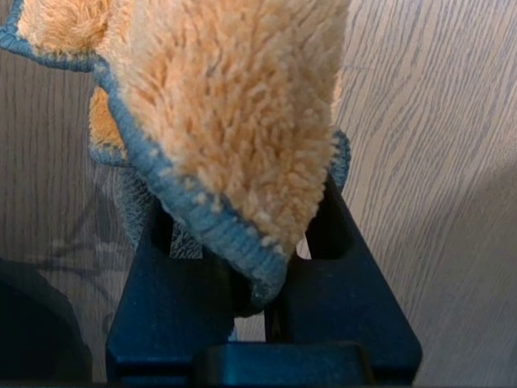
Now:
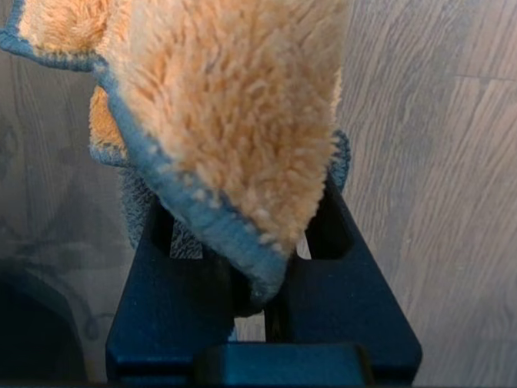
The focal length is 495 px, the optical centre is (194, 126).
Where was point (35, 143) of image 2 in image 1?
out of view
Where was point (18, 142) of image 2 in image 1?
out of view
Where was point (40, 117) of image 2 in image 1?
out of view
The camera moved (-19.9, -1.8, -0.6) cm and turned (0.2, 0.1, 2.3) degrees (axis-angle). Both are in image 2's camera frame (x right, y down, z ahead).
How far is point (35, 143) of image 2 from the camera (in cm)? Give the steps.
Match in image 1: out of view, so can't triangulate
Depth by eye ≈ 46.2 cm
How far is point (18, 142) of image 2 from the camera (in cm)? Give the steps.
Match in image 1: out of view, so can't triangulate
Depth by eye ≈ 46.3 cm
